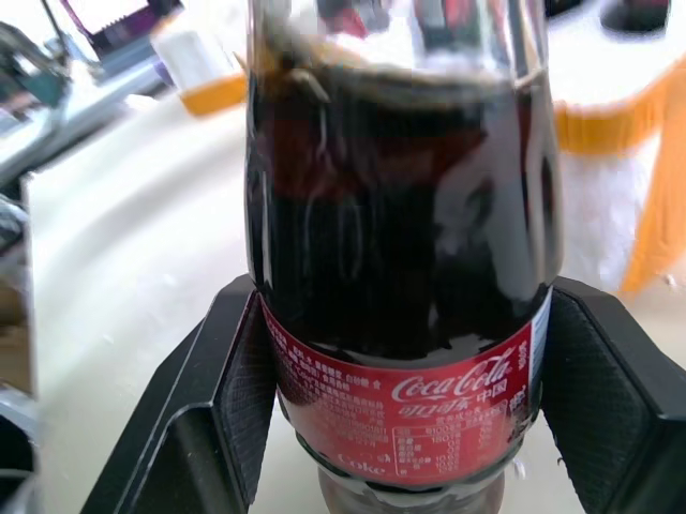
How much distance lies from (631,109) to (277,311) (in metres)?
0.10

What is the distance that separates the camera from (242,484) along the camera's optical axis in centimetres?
6.4

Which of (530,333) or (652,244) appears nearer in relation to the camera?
(530,333)

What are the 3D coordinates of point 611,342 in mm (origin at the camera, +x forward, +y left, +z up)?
(62, -40, -13)

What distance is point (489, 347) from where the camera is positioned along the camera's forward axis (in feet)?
0.19

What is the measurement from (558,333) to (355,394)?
1.49 inches

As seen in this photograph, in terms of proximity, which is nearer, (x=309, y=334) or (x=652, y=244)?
(x=309, y=334)

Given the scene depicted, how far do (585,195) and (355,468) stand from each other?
0.352 ft

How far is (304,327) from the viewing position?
0.06 m

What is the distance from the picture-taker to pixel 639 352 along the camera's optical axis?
60 mm

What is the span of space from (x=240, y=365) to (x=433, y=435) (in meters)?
0.03

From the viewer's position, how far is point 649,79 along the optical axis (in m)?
0.10

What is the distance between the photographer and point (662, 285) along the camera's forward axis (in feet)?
0.48

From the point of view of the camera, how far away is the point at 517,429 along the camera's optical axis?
6.8cm

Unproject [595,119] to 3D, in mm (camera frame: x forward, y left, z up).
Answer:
(107, -65, 35)

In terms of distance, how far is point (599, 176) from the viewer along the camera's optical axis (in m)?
0.12

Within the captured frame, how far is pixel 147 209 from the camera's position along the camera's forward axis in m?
0.37

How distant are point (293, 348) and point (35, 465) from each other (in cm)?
22.8

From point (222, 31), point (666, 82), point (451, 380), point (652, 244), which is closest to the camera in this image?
point (451, 380)

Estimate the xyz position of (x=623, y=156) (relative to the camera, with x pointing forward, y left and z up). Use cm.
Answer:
(11.6, -7.8, 2.7)

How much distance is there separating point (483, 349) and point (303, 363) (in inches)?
1.02

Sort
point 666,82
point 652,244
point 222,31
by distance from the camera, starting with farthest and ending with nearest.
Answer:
1. point 222,31
2. point 652,244
3. point 666,82

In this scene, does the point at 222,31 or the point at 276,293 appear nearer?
the point at 276,293
